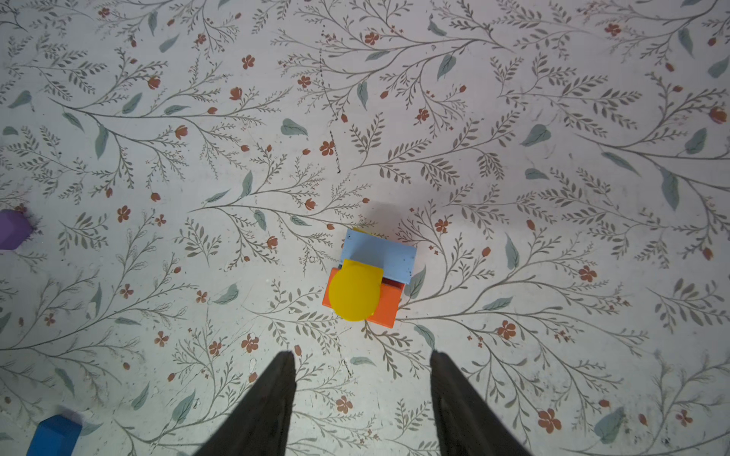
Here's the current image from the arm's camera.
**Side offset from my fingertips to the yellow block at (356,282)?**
Left 0.2 centimeters

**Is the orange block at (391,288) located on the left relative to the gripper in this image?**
No

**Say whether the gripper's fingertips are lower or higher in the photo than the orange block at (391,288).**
Lower

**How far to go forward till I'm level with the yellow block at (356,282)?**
5.5 centimeters

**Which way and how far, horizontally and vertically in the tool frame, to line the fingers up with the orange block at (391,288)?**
Right 2.6 centimeters / down 5.0 centimeters

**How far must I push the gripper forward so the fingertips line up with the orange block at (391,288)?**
9.8 centimeters

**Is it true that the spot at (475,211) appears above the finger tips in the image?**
Yes

